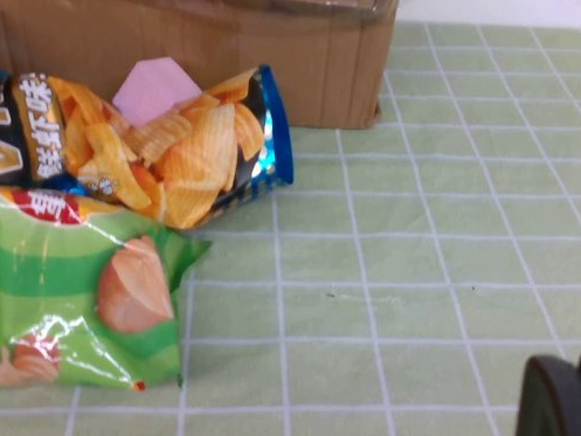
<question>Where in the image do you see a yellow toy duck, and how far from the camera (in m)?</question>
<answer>I don't see any yellow toy duck in this image.</answer>
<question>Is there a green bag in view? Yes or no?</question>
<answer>Yes.</answer>
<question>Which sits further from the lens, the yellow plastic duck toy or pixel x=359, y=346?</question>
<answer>This image doesn't seem to have a yellow plastic duck toy in it.</answer>
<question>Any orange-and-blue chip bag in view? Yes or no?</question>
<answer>Yes.</answer>
